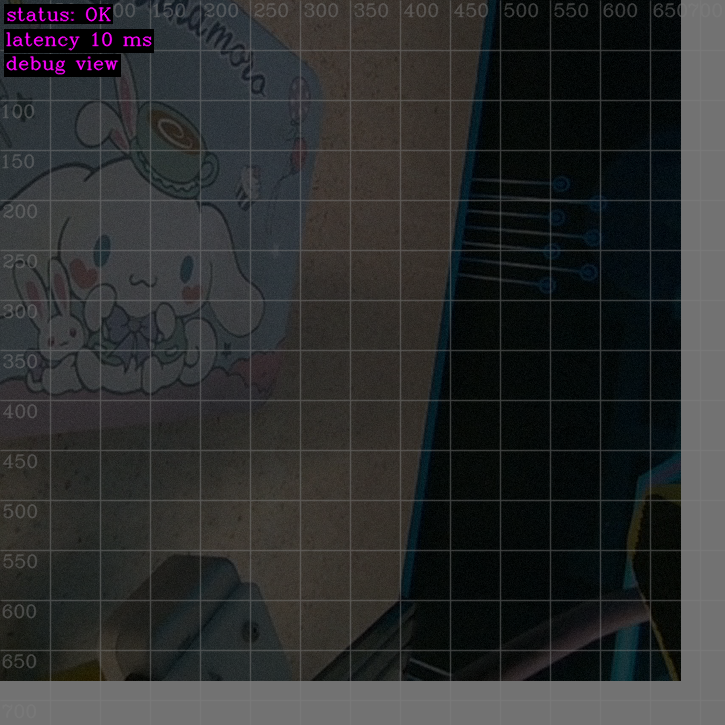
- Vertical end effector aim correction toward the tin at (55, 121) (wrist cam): up
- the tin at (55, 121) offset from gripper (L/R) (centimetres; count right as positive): -5.6
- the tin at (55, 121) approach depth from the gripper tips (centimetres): 8.0
